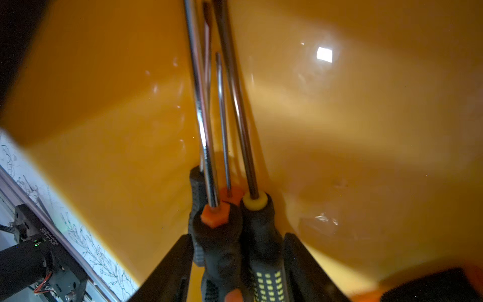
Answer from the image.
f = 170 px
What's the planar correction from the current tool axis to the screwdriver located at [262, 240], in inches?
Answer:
right by 0.5 inches, up by 0.2 inches
